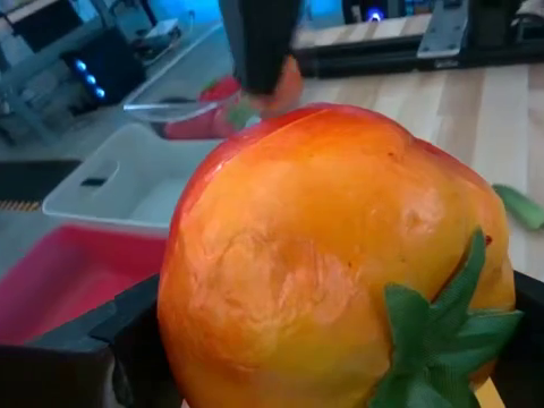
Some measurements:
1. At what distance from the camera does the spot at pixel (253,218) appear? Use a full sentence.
The distance between the lens and the spot at pixel (253,218) is 6.3 cm.
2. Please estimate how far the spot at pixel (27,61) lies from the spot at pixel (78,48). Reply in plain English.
Straight-line distance, the spot at pixel (27,61) to the spot at pixel (78,48): 41.2 cm.
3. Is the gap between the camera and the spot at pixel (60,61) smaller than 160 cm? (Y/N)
N
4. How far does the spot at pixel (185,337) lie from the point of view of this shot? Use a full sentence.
The distance between the lens and the spot at pixel (185,337) is 6.3 cm.
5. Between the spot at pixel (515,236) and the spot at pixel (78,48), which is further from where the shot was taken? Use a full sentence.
Of the spot at pixel (78,48) and the spot at pixel (515,236), the one sitting further away is the spot at pixel (78,48).
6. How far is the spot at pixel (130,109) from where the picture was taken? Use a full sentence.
The estimated depth of the spot at pixel (130,109) from the camera is 40.5 cm.
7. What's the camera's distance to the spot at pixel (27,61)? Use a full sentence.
The camera sees the spot at pixel (27,61) at a depth of 313.7 cm.
